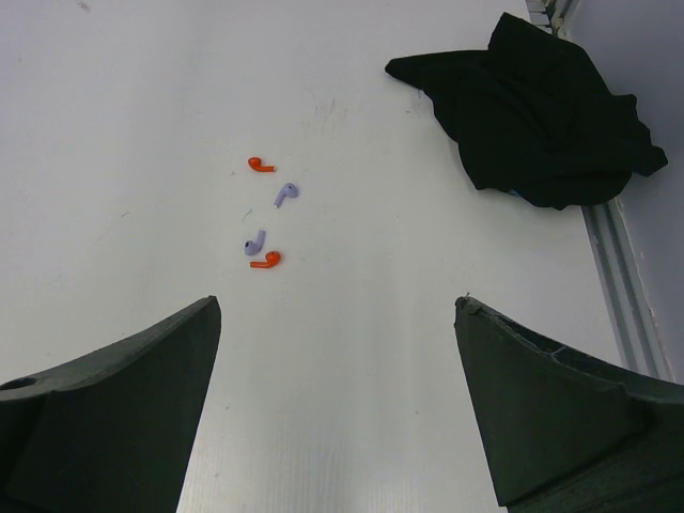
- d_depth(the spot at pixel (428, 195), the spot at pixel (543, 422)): 15 inches.
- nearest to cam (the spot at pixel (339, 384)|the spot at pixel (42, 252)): The spot at pixel (339, 384).
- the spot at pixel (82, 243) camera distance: 17 inches.
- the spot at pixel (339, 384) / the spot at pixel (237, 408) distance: 4 inches.
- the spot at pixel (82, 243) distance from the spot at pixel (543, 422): 19 inches.
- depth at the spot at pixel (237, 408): 15 inches.
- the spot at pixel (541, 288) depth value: 16 inches.
